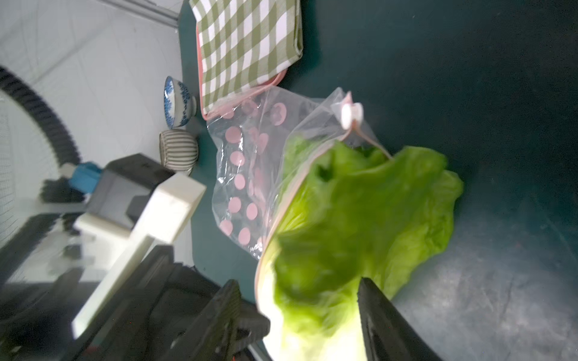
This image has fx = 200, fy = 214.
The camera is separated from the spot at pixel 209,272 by 52.8 cm.
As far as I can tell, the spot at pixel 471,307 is 14.1 cm from the camera.
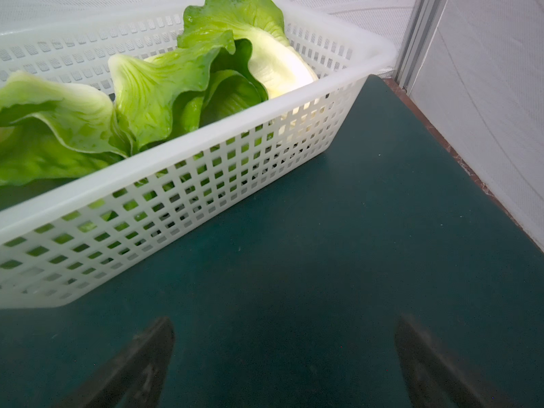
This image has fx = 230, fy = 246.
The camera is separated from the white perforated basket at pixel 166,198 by 15.5 cm.
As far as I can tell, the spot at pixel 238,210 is 22.1 cm from the camera.
